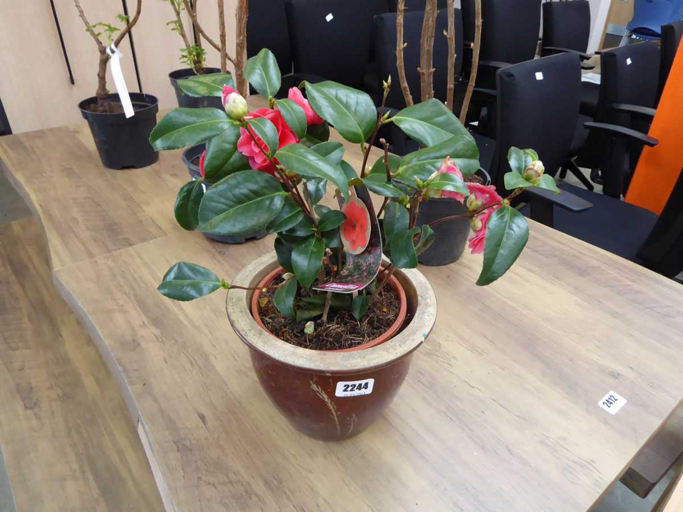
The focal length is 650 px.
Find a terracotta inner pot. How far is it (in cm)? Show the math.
Location: (362, 346)
Edges: (251, 299), (404, 320)
Apparent size = √((404 − 251)² + (320 − 299)²) = 154 px
Actual size ≈ 21.3 cm
Distance = focal length × actual size ÷ apparent size = 650 × 21.3 ÷ 154 = 89.9 cm
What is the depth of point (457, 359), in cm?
106.6
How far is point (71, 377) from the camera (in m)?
1.385
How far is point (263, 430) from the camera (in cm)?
94.1
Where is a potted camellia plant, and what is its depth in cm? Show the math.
Location: (333, 239)
Edges: (270, 53), (360, 430)
Apparent size = √((360 − 270)² + (430 − 53)²) = 388 px
Actual size ≈ 47.0 cm
Distance = focal length × actual size ÷ apparent size = 650 × 47.0 ÷ 388 = 78.7 cm
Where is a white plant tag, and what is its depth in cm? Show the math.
Location: (119, 80)
Edges: (111, 46), (130, 117)
Apparent size = √((130 − 111)² + (117 − 46)²) = 73 px
Actual size ≈ 15.0 cm
Distance = focal length × actual size ÷ apparent size = 650 × 15.0 ÷ 73 = 133.6 cm
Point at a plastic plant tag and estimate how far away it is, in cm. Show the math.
Location: (362, 260)
Edges: (350, 293), (369, 193)
Apparent size = √((369 − 350)² + (293 − 193)²) = 102 px
Actual size ≈ 12.2 cm
Distance = focal length × actual size ÷ apparent size = 650 × 12.2 ÷ 102 = 77.7 cm
